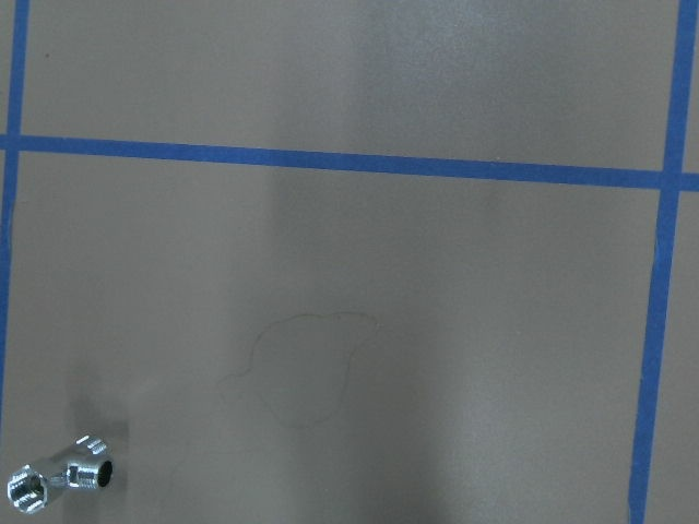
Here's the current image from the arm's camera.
1. Is it more than 60 cm from the camera to the spot at column 613, row 265?
No.
2. Is the spot at column 659, row 261 less than 20 cm away from where the picture was taken?
No.
3. What distance is the spot at column 330, row 326 from the camera at? Answer in cm. Just the number.
30.5
